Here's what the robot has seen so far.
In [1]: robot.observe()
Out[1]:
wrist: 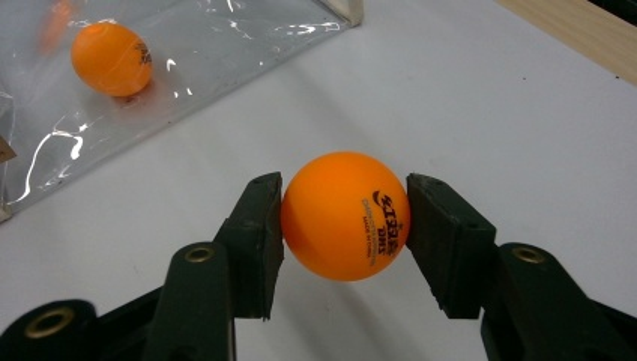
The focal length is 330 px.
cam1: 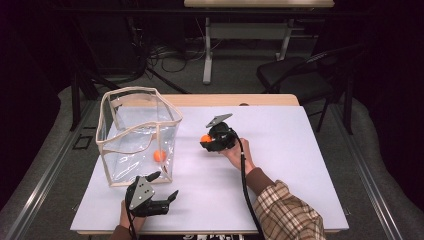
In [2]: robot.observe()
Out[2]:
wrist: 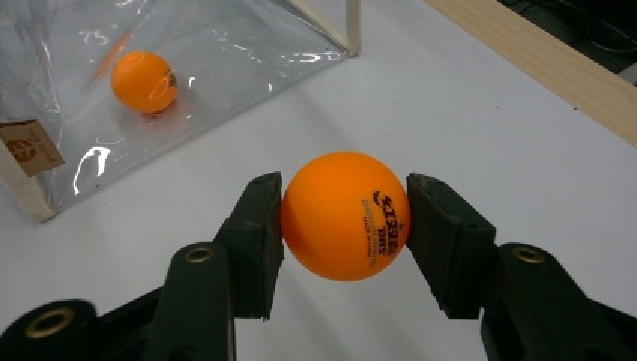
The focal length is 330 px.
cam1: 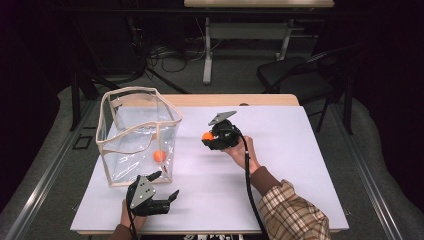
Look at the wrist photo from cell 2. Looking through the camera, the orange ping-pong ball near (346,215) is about 7.3 centimetres away.
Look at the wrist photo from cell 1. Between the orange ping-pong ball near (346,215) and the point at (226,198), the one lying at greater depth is the point at (226,198).
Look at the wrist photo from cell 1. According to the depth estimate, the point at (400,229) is 7.9 centimetres from the camera.
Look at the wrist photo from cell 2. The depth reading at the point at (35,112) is 23.0 centimetres.
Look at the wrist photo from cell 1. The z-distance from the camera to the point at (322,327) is 13.9 centimetres.
